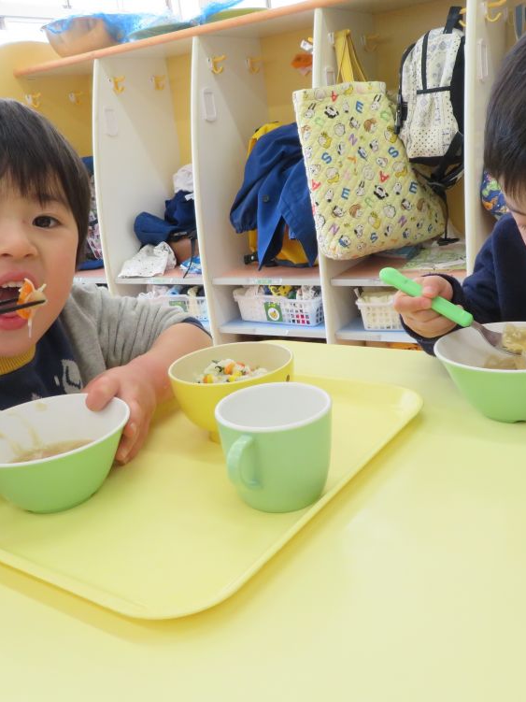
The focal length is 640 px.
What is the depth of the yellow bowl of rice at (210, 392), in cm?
76.1
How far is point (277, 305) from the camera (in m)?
2.46
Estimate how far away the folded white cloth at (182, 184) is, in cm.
286.1
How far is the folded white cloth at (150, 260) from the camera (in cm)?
272.5
